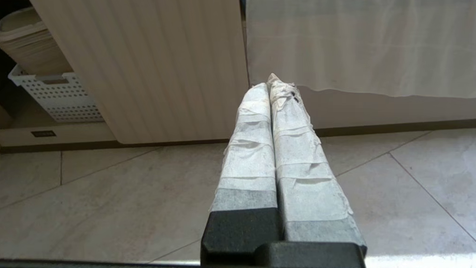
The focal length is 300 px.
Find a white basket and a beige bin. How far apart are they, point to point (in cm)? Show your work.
White basket: pixel (57, 92), depth ~ 84.6 cm
Beige bin: pixel (24, 39), depth ~ 74.4 cm
Gap in the image plane ~ 13.0 cm
Depth gap = 84.6 - 74.4 = 10.2 cm
Total distance = sqrt(gap in the image plane**2 + depth gap**2) = sqrt(13.0**2 + 10.2**2) = 16.5 cm
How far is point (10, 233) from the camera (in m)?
0.78
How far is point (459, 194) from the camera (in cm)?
73.8
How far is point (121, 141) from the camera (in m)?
0.89
